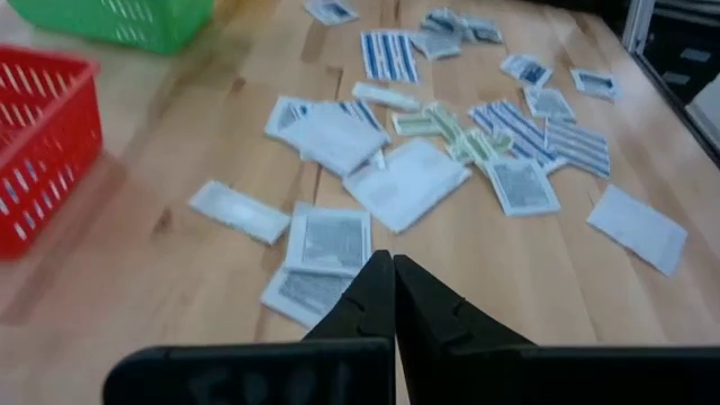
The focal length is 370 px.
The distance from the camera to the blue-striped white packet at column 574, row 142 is 0.325 m.
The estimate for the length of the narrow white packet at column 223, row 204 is 0.060 m.
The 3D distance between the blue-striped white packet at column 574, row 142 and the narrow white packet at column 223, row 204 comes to 0.299 m.
